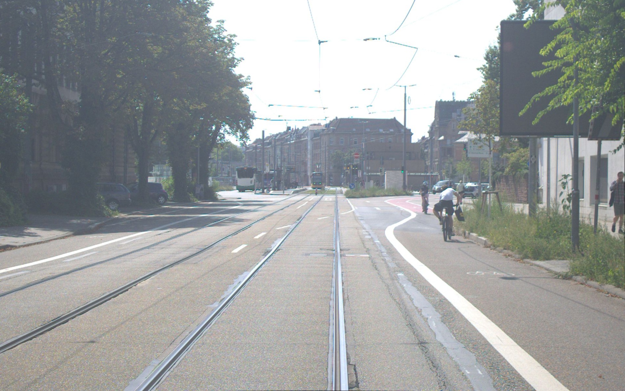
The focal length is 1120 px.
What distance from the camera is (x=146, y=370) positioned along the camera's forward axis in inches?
362

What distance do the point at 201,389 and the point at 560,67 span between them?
2320 centimetres

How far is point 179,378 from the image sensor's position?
8.91 meters

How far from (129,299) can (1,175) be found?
25.1 meters

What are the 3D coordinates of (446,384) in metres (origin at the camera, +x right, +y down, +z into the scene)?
(1.04, 1.47, 8.56)

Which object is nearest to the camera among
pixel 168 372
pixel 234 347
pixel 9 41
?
pixel 168 372

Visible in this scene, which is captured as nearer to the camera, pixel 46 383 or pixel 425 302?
pixel 46 383

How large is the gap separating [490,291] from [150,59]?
37.9m

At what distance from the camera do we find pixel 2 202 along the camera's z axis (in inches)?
1444

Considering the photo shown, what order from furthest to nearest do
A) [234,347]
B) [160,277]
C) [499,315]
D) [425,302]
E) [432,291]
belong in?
[160,277] → [432,291] → [425,302] → [499,315] → [234,347]

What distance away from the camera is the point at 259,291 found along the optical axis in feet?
51.7

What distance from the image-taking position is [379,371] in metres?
9.23

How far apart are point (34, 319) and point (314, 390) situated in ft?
16.9

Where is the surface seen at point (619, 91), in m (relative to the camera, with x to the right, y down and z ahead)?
(6.20, -2.00, 22.35)

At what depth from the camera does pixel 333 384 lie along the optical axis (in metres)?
8.64

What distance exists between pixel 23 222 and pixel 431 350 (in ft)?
94.0

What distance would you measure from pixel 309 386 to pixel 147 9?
130ft

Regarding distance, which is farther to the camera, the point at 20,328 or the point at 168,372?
the point at 20,328

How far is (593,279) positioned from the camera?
58.8 feet

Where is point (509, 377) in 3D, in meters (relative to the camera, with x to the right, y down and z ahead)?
(1.59, 1.48, 8.92)

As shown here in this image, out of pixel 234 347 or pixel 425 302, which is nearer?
pixel 234 347

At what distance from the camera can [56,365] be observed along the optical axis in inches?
364

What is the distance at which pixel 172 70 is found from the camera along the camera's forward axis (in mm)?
48503
